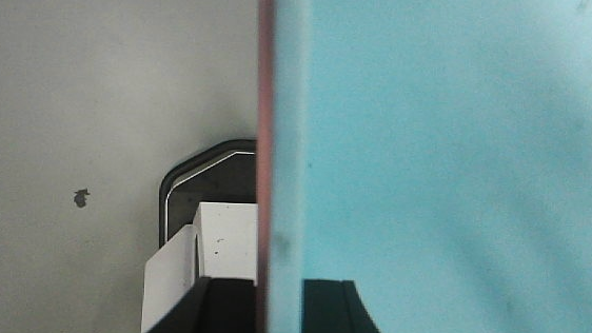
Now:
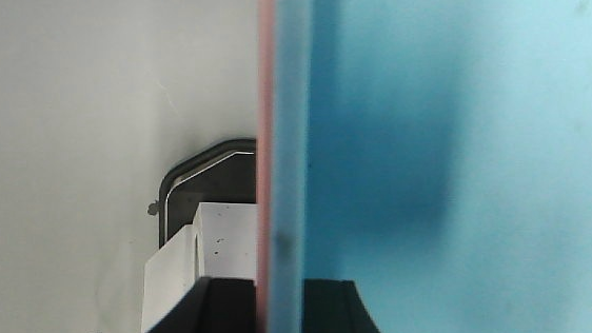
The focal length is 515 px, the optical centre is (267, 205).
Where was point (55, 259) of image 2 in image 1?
[55, 260]
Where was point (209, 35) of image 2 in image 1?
[208, 37]
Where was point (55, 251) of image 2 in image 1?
[55, 251]
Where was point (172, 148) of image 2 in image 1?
[172, 149]
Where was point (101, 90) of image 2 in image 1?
[102, 91]
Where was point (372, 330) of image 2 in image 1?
on the gripper
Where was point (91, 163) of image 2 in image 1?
[91, 164]
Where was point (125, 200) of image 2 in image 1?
[125, 201]
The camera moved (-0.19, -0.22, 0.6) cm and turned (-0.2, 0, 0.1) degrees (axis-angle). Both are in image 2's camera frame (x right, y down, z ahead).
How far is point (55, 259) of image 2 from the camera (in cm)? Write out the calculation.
In image 1: (55, 260)
Lens distortion: small
With the camera's turn undone = (55, 260) rotated by (0.2, 0, -0.1) degrees = (55, 259)
Parallax in x = 55 − 55 = 0 px, too small to triangulate
Estimated depth ≈ 98.3 cm
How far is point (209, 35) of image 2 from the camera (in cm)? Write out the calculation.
In image 1: (208, 37)
Lens distortion: small
With the camera's turn undone = (208, 37) rotated by (0.2, 0, -0.1) degrees = (208, 35)
Parallax in x = 208 − 209 = -1 px, too small to triangulate
Estimated depth ≈ 108.8 cm
